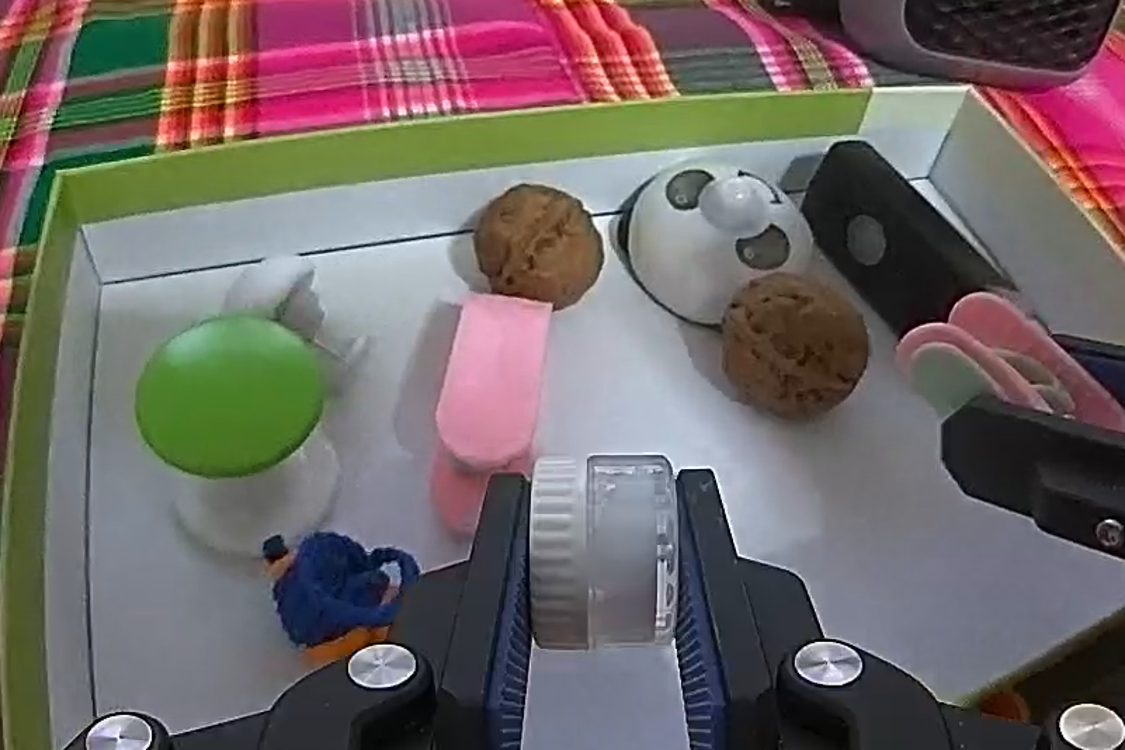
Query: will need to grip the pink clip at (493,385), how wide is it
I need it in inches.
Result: about 0.7 in
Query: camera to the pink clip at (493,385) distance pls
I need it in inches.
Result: about 5.9 in
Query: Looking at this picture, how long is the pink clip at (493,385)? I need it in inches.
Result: about 1.8 in
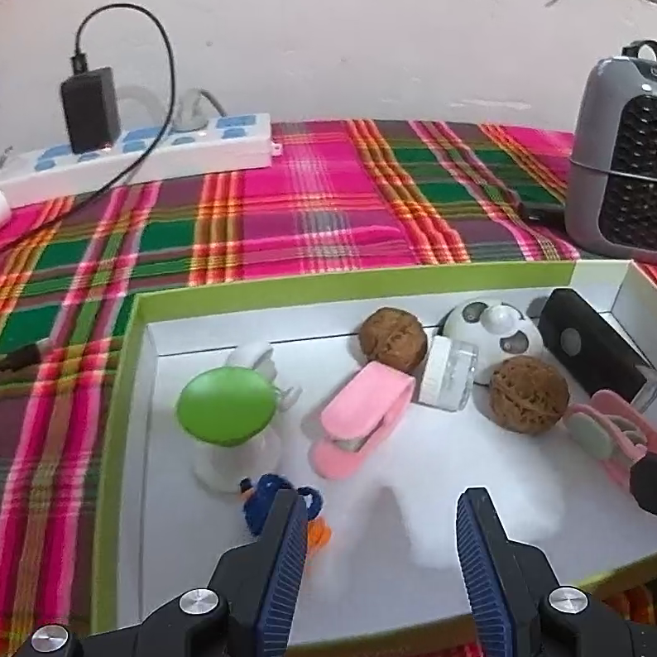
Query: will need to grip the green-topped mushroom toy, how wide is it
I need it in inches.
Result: about 1.0 in
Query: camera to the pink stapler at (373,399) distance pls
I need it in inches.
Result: about 6.9 in
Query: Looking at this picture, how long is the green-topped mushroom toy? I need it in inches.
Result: about 1.5 in
